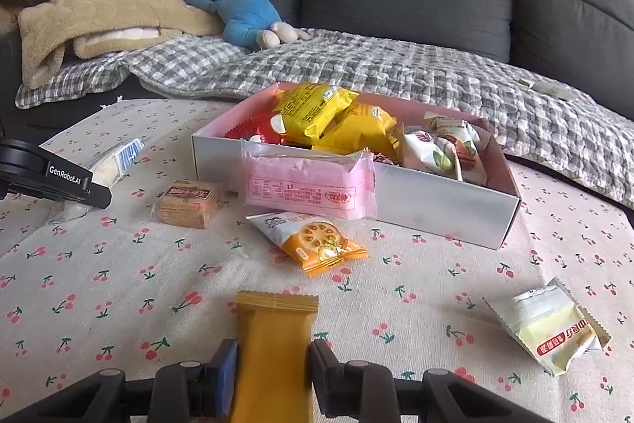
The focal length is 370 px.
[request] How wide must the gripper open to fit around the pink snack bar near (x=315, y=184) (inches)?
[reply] 1.5 in.
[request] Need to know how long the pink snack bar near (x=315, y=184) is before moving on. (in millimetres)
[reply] 87 mm.
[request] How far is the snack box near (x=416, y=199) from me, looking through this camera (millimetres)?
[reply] 238 mm.
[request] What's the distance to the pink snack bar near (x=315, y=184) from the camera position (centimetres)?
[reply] 22.6 cm.
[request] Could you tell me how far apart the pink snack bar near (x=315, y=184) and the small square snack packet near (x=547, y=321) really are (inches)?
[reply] 6.6 in.
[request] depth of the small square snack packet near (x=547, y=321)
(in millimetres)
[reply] 165 mm.
